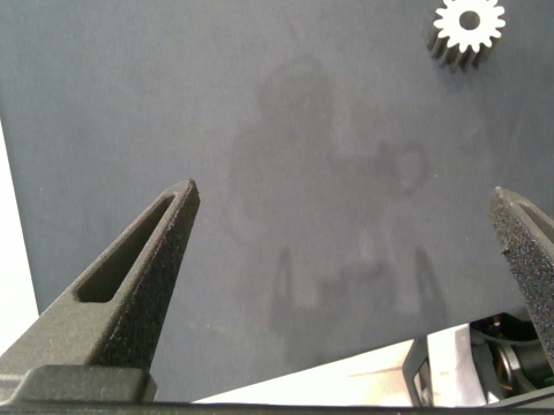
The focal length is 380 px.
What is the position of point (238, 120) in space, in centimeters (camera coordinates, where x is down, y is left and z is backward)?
(-7.5, 3.2, -32.5)

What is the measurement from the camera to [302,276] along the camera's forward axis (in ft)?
0.98

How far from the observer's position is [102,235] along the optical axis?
336mm

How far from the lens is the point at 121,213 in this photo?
1.100 feet

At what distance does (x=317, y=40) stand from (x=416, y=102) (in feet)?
0.33

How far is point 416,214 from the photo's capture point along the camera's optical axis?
0.29 metres

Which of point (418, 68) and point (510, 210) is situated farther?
point (418, 68)

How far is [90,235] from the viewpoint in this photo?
1.110 ft

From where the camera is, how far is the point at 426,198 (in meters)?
0.29

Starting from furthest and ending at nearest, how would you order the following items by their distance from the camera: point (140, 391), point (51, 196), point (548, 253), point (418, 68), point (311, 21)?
point (51, 196)
point (311, 21)
point (418, 68)
point (548, 253)
point (140, 391)

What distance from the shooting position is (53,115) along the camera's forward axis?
359 millimetres

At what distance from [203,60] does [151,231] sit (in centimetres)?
27.3

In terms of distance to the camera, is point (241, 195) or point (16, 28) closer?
point (241, 195)

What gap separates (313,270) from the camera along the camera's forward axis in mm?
299

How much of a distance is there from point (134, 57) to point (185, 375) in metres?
0.28

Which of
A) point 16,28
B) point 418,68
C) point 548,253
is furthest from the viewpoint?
point 16,28

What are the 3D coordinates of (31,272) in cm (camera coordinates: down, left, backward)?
(5.7, 21.1, -34.4)

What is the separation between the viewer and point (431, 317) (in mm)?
277

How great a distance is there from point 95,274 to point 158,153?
263 mm

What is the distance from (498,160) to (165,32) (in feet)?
1.01

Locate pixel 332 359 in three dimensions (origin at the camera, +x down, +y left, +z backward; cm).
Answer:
(11.8, -4.4, -28.8)

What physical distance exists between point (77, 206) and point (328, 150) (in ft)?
0.73

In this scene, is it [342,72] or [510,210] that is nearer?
[510,210]
